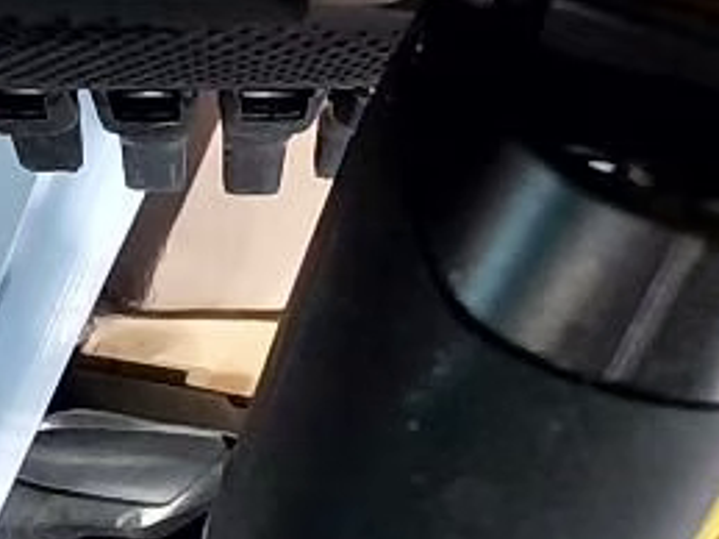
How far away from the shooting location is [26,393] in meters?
0.252

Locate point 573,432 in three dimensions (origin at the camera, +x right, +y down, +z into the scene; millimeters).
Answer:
(13, 10, 56)

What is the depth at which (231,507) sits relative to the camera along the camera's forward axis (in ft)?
0.245

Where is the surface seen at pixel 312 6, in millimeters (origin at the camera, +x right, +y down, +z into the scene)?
(-3, -19, 61)

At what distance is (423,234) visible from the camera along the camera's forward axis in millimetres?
55

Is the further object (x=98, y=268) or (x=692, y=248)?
(x=98, y=268)

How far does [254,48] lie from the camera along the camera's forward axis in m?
0.086

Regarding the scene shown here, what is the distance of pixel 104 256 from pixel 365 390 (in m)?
0.194

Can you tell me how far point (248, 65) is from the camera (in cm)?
9.2

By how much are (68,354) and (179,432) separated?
0.172 metres

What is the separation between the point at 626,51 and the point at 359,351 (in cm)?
2.6

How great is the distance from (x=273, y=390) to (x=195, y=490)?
0.436 m

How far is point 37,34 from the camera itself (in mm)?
83

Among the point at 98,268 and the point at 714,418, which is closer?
the point at 714,418

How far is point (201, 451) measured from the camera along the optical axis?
0.445 m

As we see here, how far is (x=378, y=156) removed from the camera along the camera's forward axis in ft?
0.193

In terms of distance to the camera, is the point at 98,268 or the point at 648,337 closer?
the point at 648,337

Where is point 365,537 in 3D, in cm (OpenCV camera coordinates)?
(0.0, 2.0, 6.3)

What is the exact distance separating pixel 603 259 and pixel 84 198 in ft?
0.645

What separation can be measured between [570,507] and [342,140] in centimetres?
9.0

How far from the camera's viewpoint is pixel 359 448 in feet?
0.201
